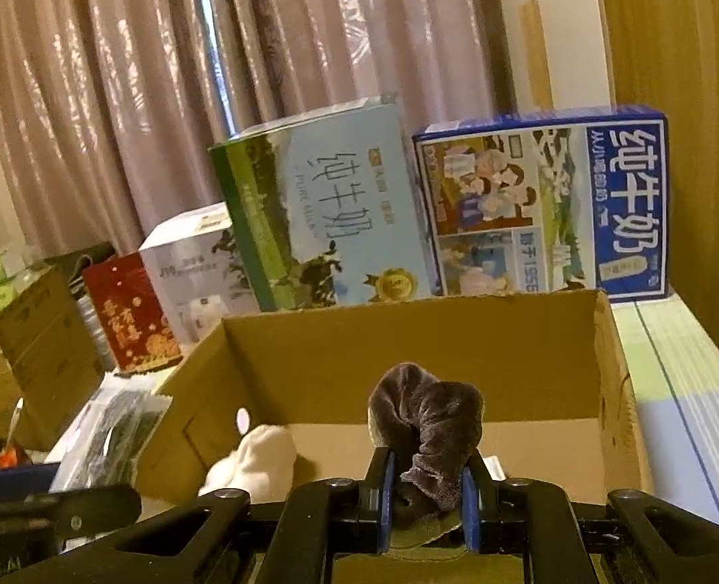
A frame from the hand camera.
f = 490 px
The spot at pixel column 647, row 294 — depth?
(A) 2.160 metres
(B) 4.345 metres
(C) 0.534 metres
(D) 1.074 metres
(C) 0.534 metres
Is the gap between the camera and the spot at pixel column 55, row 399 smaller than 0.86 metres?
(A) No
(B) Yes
(A) No
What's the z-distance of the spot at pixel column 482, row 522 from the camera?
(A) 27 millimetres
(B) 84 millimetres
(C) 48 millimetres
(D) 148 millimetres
(B) 84 millimetres
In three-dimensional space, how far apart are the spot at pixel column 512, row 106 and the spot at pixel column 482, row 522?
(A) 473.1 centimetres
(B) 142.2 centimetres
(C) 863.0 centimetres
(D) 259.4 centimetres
(B) 142.2 centimetres
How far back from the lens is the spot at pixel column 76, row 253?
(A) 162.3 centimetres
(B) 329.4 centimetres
(A) 162.3 centimetres
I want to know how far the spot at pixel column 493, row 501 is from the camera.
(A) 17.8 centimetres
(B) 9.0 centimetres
(B) 9.0 centimetres
